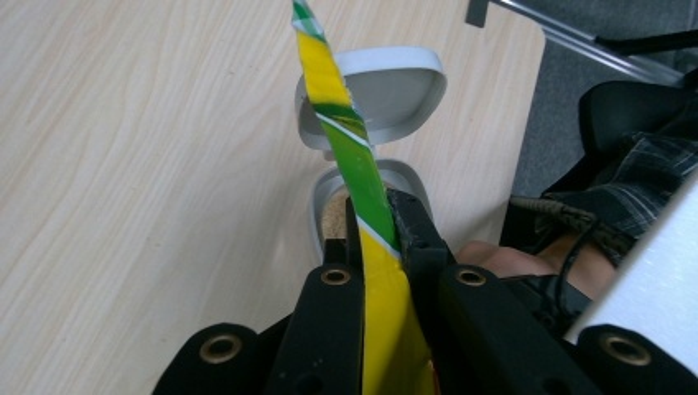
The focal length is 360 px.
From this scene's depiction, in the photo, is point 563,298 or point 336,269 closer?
point 336,269

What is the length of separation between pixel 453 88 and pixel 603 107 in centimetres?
13.9

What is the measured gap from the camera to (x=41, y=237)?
280 mm

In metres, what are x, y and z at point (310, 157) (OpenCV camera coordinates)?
(-0.035, -0.037, 0.326)

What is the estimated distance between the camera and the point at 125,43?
1.073 feet

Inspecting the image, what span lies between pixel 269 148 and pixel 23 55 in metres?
0.229

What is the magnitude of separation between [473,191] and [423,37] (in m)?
0.170

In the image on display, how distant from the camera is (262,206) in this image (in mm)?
309

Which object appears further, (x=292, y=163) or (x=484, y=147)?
(x=484, y=147)

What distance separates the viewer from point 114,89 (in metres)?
0.316

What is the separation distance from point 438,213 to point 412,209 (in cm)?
23.6

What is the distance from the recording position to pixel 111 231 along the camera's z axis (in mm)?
288

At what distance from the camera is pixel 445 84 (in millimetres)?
177

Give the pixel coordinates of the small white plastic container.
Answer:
(404, 185)

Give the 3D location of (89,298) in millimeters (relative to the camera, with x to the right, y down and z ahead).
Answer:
(-201, 78, 275)

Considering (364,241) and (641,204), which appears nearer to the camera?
(364,241)

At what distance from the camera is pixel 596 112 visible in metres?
0.332

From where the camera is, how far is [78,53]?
12.55 inches
